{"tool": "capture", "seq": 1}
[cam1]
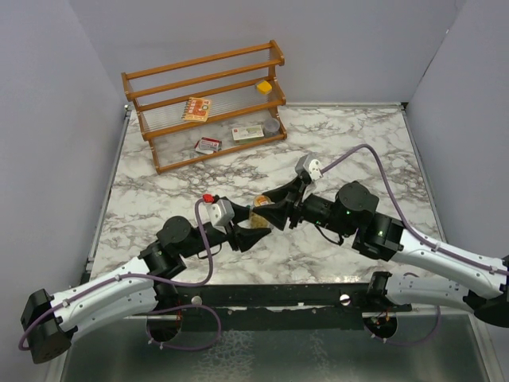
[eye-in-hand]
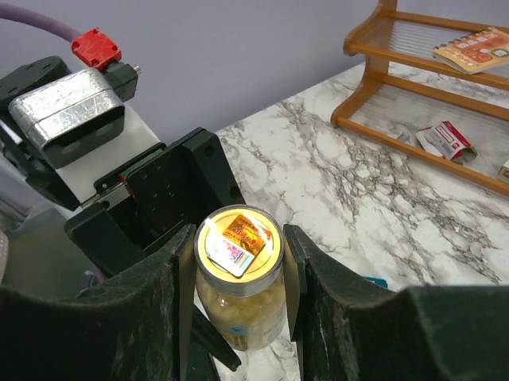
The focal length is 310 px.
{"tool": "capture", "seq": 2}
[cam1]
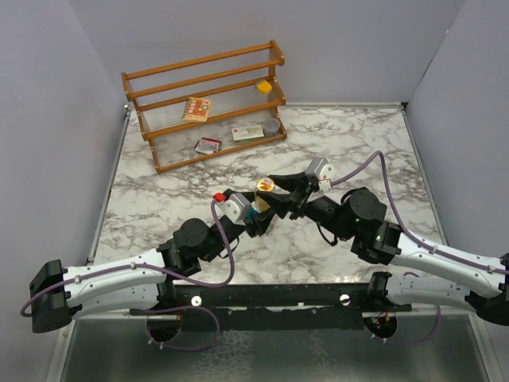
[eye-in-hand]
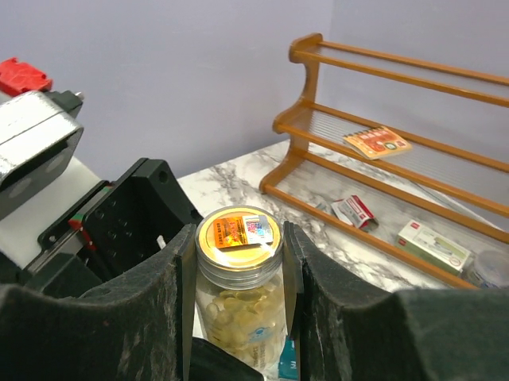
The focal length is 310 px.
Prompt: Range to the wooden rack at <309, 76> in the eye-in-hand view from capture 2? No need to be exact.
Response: approximately 646 mm

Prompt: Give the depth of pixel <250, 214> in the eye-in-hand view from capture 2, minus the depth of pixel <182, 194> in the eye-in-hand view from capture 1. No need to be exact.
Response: -57 mm

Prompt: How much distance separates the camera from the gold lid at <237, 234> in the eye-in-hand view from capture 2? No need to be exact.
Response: approximately 139 mm

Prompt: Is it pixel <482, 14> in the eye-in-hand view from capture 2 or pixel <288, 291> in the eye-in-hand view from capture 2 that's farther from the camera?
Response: pixel <482, 14> in the eye-in-hand view from capture 2

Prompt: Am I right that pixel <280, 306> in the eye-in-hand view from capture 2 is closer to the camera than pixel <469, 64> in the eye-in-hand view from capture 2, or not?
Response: yes

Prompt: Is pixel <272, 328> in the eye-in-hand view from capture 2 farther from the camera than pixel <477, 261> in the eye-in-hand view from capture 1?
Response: no

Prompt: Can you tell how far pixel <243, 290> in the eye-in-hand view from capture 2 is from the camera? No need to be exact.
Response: approximately 135 mm

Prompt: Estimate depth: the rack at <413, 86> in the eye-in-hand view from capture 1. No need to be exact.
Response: approximately 649 mm

